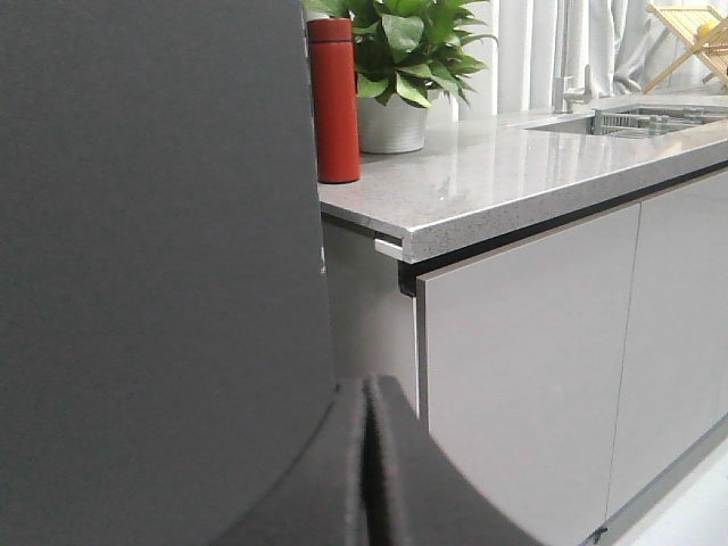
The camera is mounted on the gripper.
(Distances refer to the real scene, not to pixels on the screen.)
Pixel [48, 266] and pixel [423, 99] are 75 cm apart.
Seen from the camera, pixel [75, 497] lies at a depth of 41 cm.
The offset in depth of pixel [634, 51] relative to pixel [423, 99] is 109 cm.
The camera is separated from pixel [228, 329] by 46 cm.
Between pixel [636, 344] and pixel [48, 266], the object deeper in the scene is pixel [636, 344].
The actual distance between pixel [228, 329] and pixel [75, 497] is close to 16 cm.
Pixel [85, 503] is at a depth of 42 cm.
